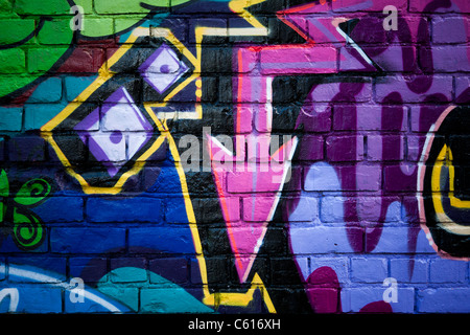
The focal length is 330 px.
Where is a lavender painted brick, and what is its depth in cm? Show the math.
Pixel: (409, 94)
Opposite edges: (375, 90), (451, 88)
Apparent size = √((451 − 375)² + (90 − 88)²) = 76 px
True size ≈ 21.5 cm
Depth = focal length × true size ÷ apparent size = 330 × 21.5 ÷ 76 = 93.4 cm
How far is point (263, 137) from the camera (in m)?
0.94
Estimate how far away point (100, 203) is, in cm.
94.3
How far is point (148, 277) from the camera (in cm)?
95.4
